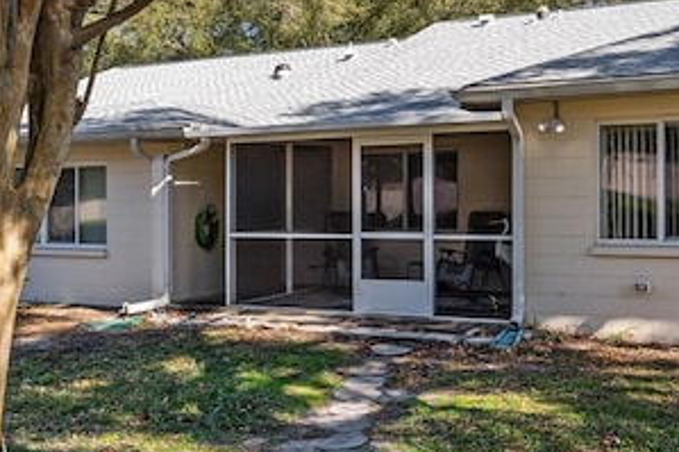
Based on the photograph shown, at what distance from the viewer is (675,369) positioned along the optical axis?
7.81 metres

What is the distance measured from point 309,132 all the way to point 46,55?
7.00 metres

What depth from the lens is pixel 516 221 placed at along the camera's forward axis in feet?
31.4

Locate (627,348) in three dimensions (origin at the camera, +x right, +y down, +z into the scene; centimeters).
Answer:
(291, 123, 876)

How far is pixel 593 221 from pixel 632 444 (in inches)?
160

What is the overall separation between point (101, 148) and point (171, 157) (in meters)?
1.77

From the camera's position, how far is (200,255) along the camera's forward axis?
42.8 feet

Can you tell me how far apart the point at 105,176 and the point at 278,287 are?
3.01 meters

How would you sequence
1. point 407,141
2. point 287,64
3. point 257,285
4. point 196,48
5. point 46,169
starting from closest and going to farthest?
point 46,169 < point 407,141 < point 257,285 < point 287,64 < point 196,48

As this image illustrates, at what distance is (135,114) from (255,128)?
9.34 feet

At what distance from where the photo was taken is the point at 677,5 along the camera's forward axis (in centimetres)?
1282

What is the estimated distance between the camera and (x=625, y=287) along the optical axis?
9184 mm

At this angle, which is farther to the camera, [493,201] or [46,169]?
[493,201]

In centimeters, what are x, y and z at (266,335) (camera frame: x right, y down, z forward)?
(-82, 124, 1011)

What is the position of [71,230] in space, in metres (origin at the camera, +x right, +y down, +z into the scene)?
(-4.02, 0.06, 13.41)

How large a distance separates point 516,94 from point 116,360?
16.0ft

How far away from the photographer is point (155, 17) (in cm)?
2644

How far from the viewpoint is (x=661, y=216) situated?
9027mm

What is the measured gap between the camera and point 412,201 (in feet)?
37.2

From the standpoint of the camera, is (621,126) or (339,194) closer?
(621,126)

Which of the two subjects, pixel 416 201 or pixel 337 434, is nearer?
pixel 337 434

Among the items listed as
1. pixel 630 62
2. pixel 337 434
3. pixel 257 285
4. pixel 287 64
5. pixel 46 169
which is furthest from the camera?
pixel 287 64

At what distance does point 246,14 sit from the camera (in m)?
26.5
